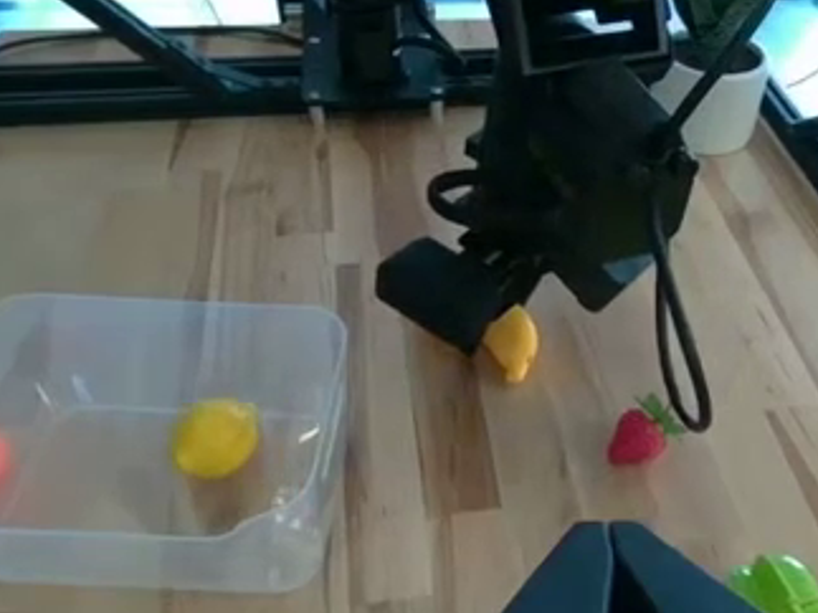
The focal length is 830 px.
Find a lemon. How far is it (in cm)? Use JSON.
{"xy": [213, 434], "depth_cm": 45.0}
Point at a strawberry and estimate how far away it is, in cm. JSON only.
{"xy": [649, 424], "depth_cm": 48.6}
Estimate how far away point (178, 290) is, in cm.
56.7
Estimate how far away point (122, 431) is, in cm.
48.2
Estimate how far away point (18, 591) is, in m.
0.41
